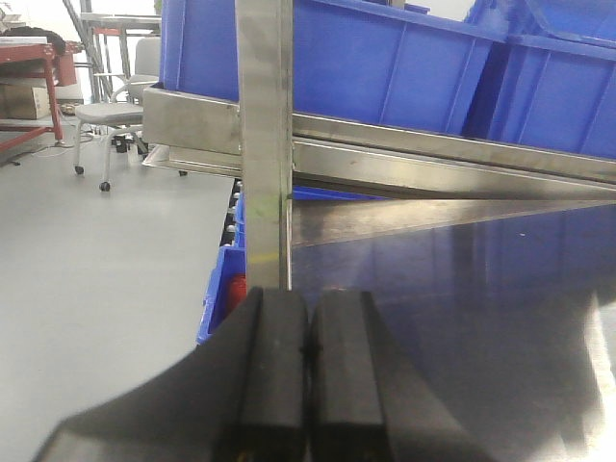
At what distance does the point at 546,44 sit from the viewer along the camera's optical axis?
0.64 metres

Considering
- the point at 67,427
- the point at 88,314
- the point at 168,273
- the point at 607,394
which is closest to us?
the point at 67,427

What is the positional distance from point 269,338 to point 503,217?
1.825 feet

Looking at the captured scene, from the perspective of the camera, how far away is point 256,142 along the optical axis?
0.58m

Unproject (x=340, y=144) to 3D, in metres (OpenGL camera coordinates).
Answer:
(0.058, 0.086, -0.627)

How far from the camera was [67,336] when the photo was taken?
1.49 metres

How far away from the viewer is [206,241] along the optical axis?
2.13m

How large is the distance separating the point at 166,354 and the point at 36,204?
132.3 cm

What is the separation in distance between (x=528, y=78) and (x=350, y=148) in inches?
10.76

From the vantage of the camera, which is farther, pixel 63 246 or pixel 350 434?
pixel 63 246

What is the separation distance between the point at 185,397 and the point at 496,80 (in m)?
0.73

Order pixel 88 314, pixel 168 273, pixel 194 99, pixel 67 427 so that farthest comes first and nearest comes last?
pixel 168 273
pixel 88 314
pixel 194 99
pixel 67 427

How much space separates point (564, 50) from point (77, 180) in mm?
2604

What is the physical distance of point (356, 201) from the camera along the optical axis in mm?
613

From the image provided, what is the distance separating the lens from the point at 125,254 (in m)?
1.94

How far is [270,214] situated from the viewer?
615 mm

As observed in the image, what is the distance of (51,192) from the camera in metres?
2.52

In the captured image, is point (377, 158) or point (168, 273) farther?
point (168, 273)

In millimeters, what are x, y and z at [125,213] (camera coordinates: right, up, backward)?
(-820, -16, -2302)

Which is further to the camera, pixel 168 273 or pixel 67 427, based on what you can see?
pixel 168 273

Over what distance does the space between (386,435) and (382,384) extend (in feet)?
0.04

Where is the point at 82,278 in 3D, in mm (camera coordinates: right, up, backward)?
(-780, -252, -1753)

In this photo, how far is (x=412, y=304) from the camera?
0.38 metres
